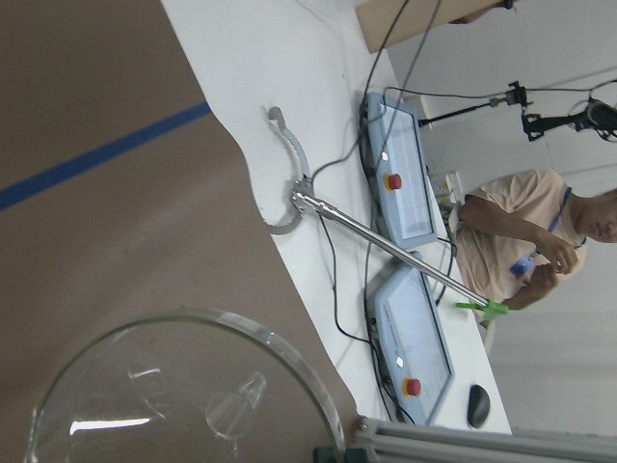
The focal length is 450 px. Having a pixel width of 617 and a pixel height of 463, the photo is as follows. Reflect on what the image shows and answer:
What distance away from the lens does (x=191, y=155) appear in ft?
1.111

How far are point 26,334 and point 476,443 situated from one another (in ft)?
1.325

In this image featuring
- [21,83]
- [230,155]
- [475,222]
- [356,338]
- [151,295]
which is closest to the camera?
[21,83]

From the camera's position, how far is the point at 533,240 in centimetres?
141.7

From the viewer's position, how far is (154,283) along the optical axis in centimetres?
29.9

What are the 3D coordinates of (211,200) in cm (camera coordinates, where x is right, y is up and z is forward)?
(-7.6, 2.6, 34.9)

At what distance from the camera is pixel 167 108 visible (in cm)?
32.7

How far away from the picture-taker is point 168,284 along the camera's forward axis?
1.008ft

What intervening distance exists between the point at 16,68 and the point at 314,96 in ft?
1.578

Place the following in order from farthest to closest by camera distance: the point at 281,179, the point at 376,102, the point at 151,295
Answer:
the point at 376,102 > the point at 281,179 > the point at 151,295

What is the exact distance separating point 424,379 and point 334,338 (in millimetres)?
248

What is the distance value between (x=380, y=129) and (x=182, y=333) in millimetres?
611

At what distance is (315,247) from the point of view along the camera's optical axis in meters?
0.634

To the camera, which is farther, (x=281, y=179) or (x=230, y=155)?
(x=281, y=179)

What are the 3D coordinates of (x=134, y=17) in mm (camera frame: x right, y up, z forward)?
(-123, 152, 315)

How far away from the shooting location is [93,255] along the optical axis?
0.880 ft

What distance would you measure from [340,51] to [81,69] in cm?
56.9

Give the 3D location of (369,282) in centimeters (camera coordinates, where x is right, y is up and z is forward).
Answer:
(10.0, -7.9, 74.1)

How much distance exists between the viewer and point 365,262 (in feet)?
2.430

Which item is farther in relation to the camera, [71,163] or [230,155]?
[230,155]

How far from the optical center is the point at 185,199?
32.9cm

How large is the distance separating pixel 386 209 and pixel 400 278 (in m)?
0.122

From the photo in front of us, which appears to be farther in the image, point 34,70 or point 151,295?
point 151,295
